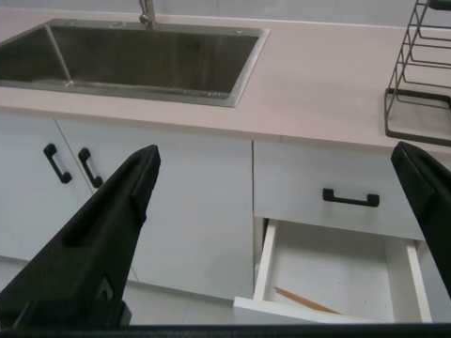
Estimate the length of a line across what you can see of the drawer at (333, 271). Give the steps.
True span ≈ 31.9 cm
Opposite edges: (258, 271), (419, 271)
Apparent span = 419 - 258 = 161 px
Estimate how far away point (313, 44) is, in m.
0.786
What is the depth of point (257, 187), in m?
0.593
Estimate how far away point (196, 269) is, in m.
0.845
